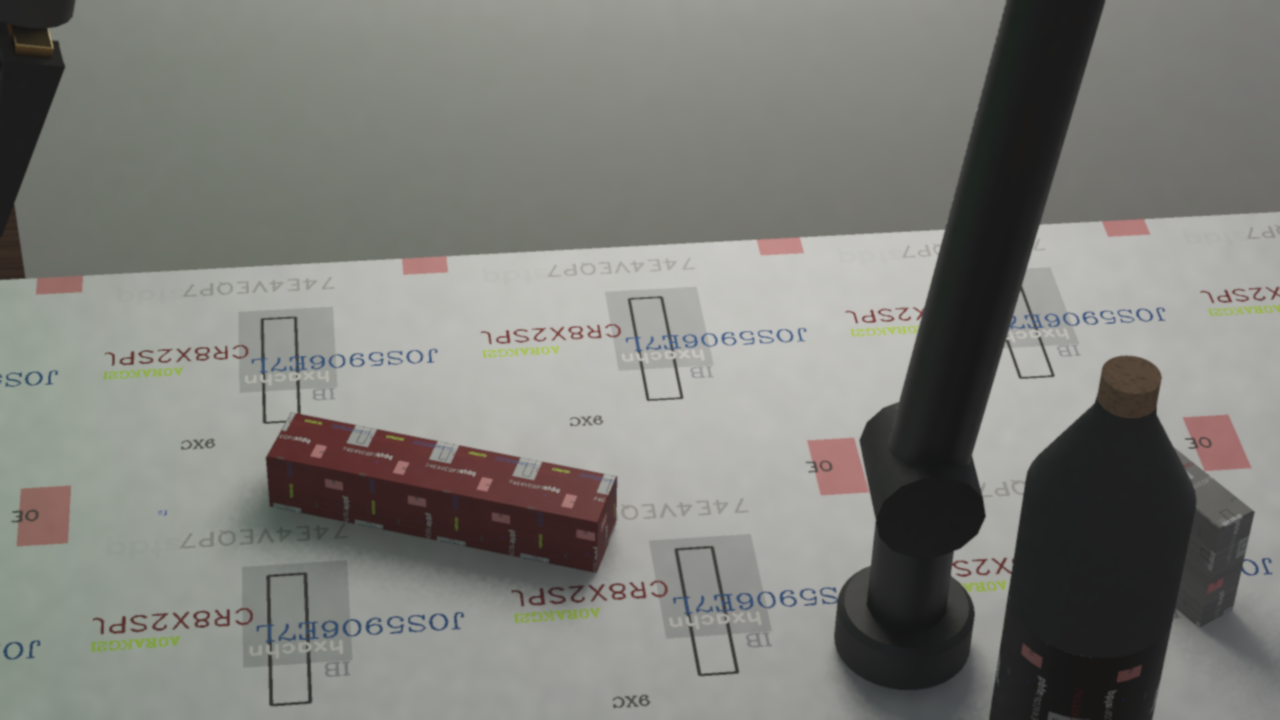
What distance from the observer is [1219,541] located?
5.365 ft

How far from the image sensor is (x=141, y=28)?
2.114m

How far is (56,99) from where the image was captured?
214.5 centimetres

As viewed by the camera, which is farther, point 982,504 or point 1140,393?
point 982,504

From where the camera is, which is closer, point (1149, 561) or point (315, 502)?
point (1149, 561)

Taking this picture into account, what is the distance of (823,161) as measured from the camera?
227.2cm

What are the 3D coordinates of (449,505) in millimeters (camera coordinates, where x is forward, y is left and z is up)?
(1701, 117, -89)

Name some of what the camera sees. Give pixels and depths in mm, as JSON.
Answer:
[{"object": "bottle", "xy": [1097, 561], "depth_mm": 1401}]

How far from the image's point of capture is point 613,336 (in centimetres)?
188.4

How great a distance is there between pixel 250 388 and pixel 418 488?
191 millimetres

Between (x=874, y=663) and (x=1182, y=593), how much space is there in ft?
0.669

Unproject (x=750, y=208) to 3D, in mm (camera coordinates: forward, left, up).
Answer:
(2294, -92, 126)

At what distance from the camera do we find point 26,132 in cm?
132.8

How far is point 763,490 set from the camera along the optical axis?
1.767 metres

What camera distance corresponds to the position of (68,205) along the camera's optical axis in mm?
2210

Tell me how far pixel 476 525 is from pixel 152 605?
202 mm

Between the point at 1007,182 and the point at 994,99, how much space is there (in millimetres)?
46

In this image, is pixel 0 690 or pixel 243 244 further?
pixel 243 244
